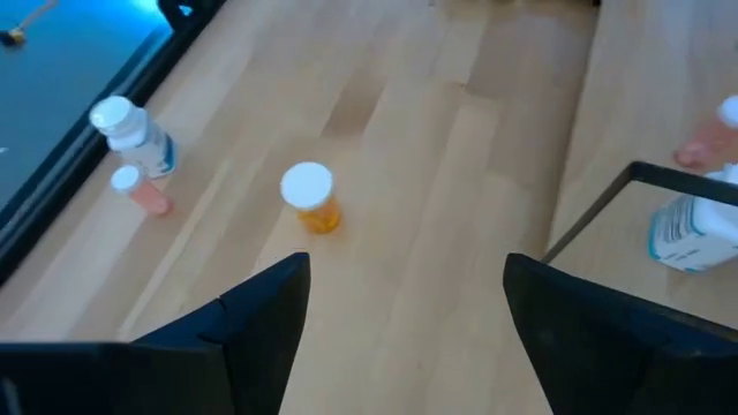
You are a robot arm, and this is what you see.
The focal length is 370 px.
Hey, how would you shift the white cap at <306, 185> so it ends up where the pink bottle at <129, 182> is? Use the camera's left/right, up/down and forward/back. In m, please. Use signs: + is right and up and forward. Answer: [-0.170, 0.004, 0.025]
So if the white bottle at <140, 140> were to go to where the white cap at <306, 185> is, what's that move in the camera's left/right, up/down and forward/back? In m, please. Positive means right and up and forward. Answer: [0.177, -0.049, -0.052]
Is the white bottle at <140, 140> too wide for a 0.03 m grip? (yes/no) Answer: Yes
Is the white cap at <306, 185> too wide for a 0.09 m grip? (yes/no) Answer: No
